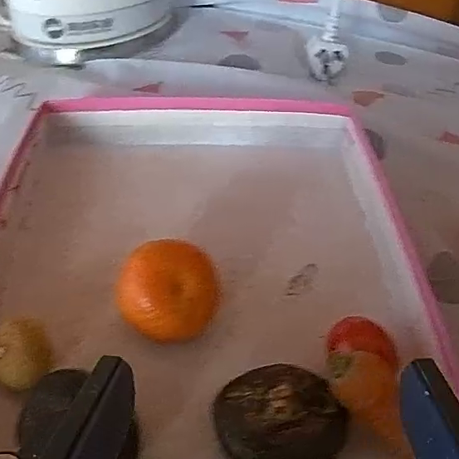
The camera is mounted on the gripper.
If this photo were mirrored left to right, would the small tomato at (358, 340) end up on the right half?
no
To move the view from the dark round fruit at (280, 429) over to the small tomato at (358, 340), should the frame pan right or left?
right
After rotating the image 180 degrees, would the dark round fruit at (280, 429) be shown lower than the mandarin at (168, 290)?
no
